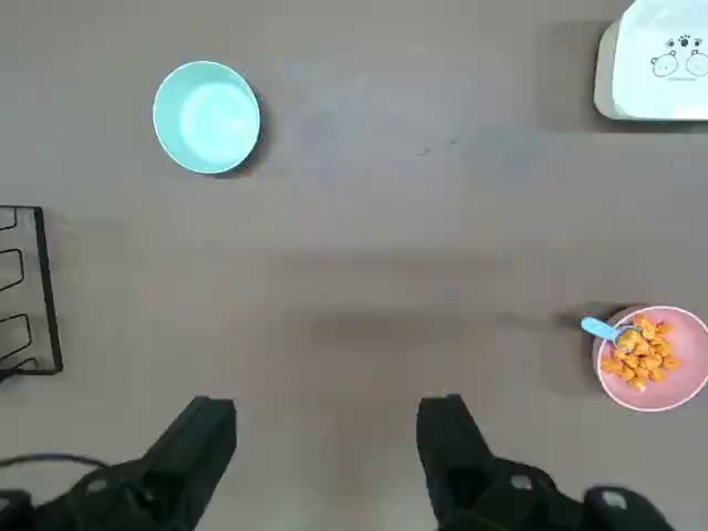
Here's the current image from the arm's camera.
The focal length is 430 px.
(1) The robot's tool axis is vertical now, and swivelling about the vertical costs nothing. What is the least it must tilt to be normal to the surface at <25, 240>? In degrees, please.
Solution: 1
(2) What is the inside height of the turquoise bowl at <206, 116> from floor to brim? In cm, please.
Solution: 3.9
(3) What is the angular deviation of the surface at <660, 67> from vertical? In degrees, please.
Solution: 88
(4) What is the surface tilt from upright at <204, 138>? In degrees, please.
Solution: 87
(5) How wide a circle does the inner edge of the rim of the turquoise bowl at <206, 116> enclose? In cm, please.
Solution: 11.3
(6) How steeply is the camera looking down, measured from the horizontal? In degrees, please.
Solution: 79
